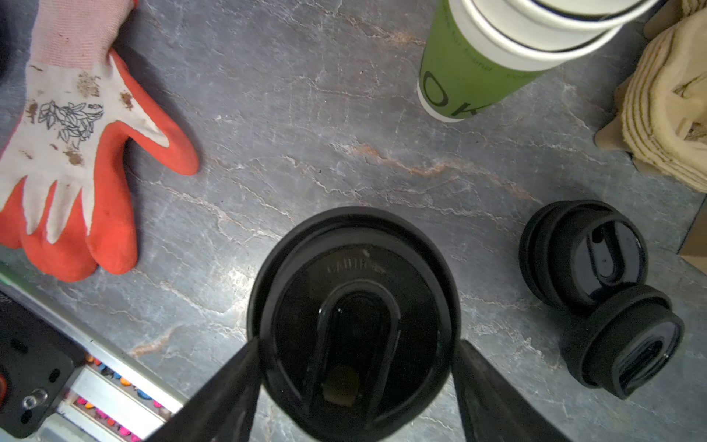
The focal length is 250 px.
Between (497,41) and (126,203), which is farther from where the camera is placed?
(126,203)

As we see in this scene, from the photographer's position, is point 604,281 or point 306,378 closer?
point 306,378

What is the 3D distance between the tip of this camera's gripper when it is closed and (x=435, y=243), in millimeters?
142

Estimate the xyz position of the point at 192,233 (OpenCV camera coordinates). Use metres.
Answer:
(-0.138, 0.014, 0.209)

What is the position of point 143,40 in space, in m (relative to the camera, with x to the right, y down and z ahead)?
(-0.183, -0.140, 0.212)

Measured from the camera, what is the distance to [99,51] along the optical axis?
0.189 m

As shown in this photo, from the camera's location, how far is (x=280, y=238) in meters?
0.211

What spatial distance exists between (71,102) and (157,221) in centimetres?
10.1

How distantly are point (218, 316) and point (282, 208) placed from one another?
101 millimetres

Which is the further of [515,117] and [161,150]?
[515,117]

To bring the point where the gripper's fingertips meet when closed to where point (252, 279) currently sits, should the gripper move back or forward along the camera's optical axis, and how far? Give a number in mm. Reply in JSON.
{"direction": "forward", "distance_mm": 115}

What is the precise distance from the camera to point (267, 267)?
0.096 meters

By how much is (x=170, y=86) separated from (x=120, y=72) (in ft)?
0.104

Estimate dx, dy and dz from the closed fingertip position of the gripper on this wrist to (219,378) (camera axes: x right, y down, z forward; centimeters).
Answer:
(-4.1, -0.6, -2.2)

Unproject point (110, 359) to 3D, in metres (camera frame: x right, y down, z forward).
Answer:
(-0.203, 0.112, 0.205)

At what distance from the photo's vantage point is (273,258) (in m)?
0.096

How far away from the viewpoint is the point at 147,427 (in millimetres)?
204

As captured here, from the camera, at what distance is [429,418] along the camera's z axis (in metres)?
0.211

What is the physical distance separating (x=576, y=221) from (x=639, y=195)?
0.097 m

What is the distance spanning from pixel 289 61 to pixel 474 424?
0.251 metres

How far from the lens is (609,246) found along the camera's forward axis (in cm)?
19.2

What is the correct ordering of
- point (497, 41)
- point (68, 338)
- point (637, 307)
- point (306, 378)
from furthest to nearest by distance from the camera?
point (68, 338), point (637, 307), point (497, 41), point (306, 378)

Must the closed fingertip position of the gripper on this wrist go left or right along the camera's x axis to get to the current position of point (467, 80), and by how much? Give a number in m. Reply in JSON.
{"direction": "right", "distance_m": 0.066}

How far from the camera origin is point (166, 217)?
8.21 inches

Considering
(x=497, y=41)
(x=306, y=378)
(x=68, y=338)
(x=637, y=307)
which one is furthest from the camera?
(x=68, y=338)

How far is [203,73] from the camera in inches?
8.39

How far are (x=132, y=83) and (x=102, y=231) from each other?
0.107 metres
